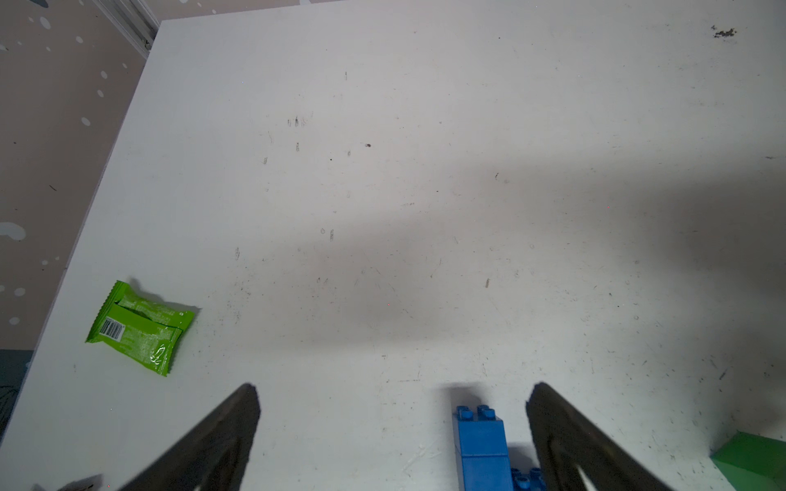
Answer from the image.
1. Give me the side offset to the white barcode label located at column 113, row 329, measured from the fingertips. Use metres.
left 0.250
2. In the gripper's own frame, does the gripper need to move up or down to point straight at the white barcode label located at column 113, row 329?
down
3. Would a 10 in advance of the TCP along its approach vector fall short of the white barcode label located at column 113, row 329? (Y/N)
N
